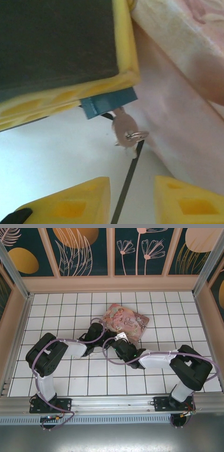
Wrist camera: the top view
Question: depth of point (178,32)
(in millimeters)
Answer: 67 millimeters

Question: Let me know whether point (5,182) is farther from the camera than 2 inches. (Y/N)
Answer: Y

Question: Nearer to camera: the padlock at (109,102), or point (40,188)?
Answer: the padlock at (109,102)

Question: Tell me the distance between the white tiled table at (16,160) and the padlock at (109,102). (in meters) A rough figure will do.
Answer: 0.09 meters

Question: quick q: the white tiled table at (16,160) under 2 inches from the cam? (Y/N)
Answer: N

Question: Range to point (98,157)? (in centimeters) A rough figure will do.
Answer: 14 centimeters

